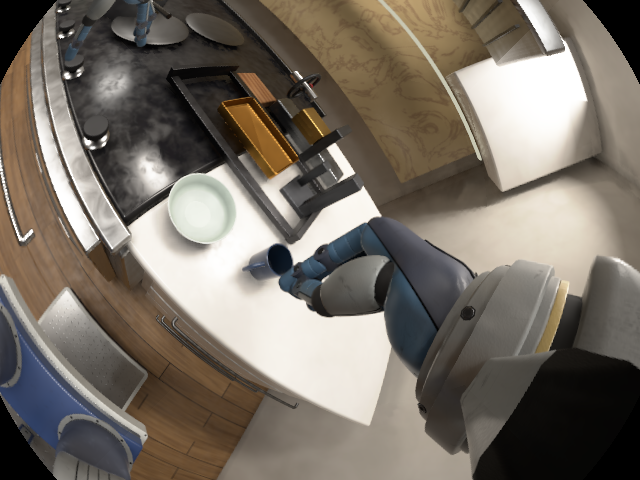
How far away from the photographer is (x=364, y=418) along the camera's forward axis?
2.023 feet

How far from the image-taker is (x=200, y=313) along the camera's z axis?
0.37 m

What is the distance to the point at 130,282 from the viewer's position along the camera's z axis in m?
0.64

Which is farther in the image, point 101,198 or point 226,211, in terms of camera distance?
point 226,211

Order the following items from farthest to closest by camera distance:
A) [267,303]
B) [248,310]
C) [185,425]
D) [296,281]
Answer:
[185,425] > [267,303] > [248,310] > [296,281]

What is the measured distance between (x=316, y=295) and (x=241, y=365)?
31.15 inches

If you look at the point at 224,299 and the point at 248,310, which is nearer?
the point at 224,299

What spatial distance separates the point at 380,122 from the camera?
177.8 cm

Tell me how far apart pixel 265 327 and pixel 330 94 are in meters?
2.57

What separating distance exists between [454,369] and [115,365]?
1.24 metres

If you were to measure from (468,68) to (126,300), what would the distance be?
252.5 centimetres

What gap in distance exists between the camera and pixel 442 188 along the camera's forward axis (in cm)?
210.6

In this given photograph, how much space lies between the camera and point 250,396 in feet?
3.83

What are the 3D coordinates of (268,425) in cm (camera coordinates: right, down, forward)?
(-33.3, 119.9, 99.3)

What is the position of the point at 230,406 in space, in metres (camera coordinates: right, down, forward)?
(-0.594, 1.105, 1.034)

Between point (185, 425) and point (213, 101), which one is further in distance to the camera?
point (185, 425)

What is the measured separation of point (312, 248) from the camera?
2.268 feet

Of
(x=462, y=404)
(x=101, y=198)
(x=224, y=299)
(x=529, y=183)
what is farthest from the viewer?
(x=529, y=183)

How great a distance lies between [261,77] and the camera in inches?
30.57

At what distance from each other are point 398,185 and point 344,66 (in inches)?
62.00

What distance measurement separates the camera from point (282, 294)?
54.6cm

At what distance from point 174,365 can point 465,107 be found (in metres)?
2.64

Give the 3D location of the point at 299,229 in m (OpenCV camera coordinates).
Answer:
(-0.056, -0.029, 0.584)
